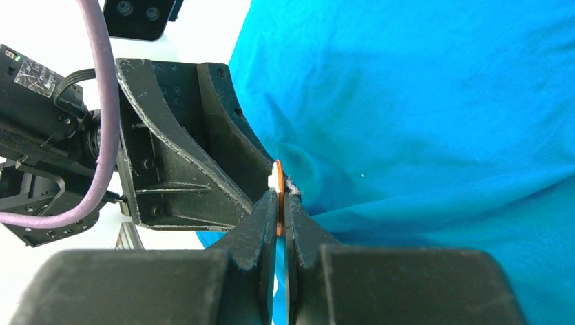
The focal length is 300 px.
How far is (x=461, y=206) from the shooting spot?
17.5 cm

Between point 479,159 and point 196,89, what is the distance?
186mm

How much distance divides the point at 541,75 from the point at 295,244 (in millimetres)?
166

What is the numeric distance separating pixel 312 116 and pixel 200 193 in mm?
150

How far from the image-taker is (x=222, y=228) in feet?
0.54

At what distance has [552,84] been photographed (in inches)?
5.98

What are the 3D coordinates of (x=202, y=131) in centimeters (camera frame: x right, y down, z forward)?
(-6.0, -2.2, 21.0)

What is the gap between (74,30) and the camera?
55.7 cm

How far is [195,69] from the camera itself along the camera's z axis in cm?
21.0

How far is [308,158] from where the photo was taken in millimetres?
275

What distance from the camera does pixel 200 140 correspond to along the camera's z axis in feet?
0.68

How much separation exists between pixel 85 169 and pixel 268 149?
0.557ft

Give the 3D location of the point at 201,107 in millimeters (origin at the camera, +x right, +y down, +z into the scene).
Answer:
(-61, -39, 210)

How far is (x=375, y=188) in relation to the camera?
0.22 m

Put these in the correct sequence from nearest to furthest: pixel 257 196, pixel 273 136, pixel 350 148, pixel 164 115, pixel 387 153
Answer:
pixel 164 115
pixel 257 196
pixel 387 153
pixel 350 148
pixel 273 136

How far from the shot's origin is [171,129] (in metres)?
0.16

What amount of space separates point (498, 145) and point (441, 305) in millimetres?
172

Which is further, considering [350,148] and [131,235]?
[131,235]

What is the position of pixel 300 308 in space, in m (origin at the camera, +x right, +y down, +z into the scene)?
(0.002, 0.028, 0.057)

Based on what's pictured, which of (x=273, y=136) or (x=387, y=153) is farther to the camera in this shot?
(x=273, y=136)

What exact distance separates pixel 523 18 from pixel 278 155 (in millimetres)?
218

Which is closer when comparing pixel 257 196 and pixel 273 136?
pixel 257 196

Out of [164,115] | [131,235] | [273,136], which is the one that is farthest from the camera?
[131,235]
